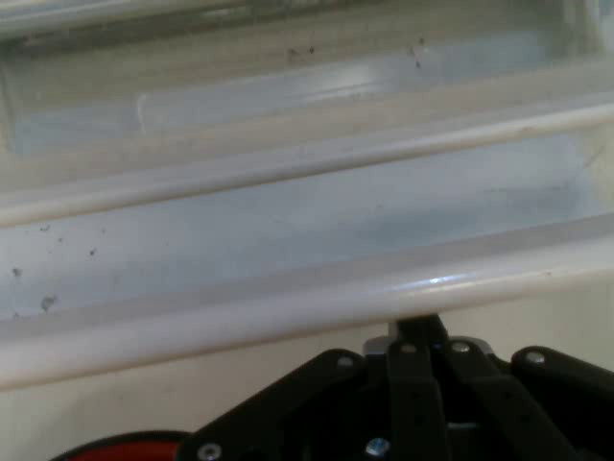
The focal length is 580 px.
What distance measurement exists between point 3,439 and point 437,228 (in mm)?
243

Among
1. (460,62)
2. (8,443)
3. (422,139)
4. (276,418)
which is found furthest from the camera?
(460,62)

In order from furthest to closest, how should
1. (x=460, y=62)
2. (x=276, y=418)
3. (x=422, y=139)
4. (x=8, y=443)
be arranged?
(x=460, y=62) > (x=8, y=443) > (x=422, y=139) > (x=276, y=418)

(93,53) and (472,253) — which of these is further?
(93,53)

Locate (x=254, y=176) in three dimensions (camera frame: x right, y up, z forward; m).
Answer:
(-0.014, 0.014, 0.148)

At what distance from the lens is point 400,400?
110mm

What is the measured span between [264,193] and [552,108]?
20.6cm

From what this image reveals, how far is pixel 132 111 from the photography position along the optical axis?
37.3 cm

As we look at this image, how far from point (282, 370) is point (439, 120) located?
17.4 cm

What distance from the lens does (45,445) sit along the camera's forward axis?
11.02 inches

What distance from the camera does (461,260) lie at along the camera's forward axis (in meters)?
0.173

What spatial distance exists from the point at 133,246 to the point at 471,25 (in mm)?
251

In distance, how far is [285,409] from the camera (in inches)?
4.50

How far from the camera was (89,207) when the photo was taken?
14.8 centimetres

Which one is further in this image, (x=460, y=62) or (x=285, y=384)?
(x=460, y=62)

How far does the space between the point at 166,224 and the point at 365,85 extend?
14.9cm

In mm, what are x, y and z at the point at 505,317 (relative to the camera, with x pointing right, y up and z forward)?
(99, -44, 293)

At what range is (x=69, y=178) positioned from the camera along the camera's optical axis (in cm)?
15.6

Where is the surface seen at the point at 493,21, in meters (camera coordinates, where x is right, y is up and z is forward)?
(0.119, 0.133, 0.374)

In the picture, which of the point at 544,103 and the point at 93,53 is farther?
the point at 93,53

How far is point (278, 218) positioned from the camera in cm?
32.8

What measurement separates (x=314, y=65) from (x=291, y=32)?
0.029 metres

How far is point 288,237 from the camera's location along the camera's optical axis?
321mm
